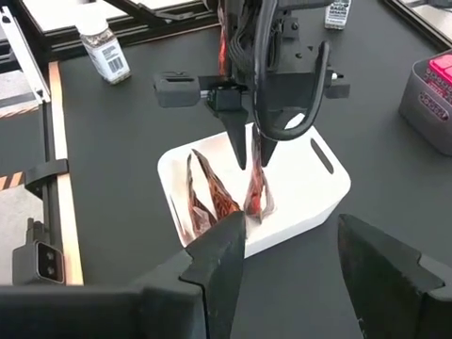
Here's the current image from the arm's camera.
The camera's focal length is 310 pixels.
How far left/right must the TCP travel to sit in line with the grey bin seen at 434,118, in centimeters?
24 cm to the right

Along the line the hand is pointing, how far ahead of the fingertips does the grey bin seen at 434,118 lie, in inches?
about 14 in

